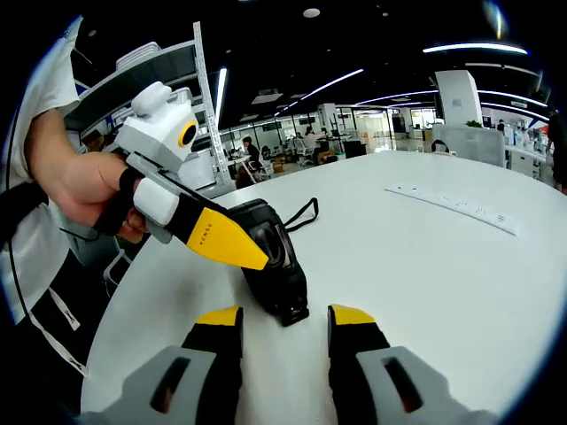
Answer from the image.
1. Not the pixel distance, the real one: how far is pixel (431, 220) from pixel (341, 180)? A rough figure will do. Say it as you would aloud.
three hundred three millimetres
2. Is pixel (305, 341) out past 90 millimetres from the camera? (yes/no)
yes
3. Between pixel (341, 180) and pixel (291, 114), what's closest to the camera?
pixel (341, 180)
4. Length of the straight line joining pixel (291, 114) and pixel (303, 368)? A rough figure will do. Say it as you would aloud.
six thousand three hundred six millimetres
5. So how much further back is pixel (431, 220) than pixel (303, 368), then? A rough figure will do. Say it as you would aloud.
one hundred fourteen millimetres
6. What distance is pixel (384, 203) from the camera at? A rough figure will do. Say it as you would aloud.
two hundred ninety-eight millimetres
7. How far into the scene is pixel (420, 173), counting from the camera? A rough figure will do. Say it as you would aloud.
four hundred seventeen millimetres
